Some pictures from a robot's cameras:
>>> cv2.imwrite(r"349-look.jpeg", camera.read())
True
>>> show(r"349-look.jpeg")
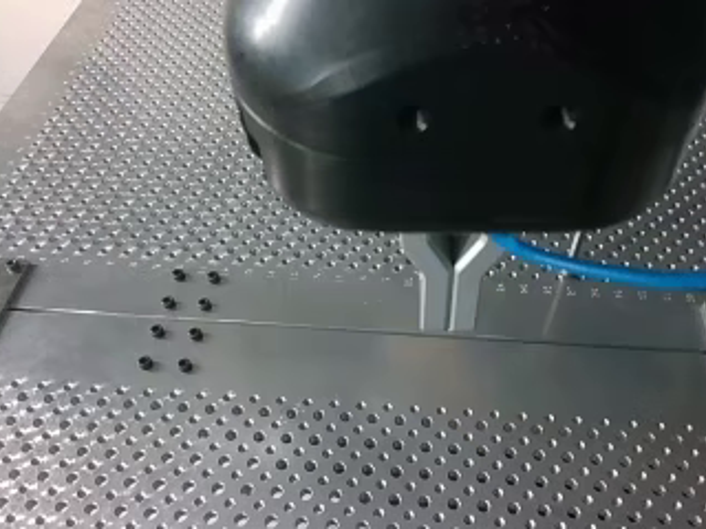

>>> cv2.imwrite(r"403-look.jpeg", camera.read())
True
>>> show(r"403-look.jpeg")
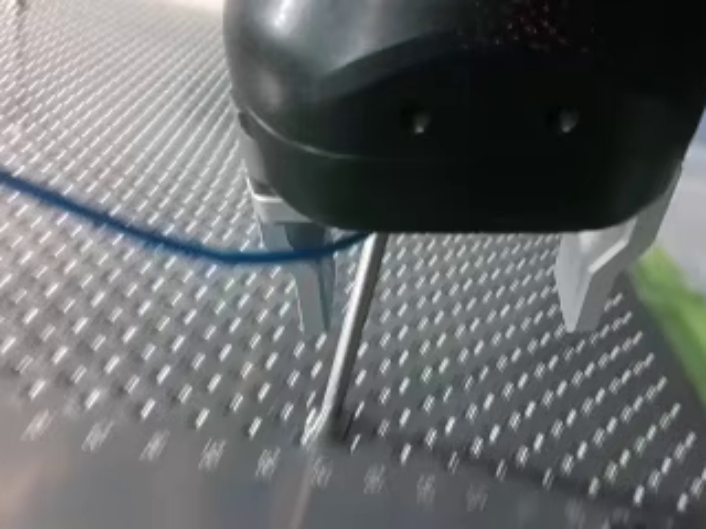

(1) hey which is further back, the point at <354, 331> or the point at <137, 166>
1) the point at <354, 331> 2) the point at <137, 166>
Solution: 2
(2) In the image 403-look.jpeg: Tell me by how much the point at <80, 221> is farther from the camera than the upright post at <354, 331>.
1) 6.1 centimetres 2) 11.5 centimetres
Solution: 2
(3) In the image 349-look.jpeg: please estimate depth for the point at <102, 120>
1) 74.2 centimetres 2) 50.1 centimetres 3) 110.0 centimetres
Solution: 1
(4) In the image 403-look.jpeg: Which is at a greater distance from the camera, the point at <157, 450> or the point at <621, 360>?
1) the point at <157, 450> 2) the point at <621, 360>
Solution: 2
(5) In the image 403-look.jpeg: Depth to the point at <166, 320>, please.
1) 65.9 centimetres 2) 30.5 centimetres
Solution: 2
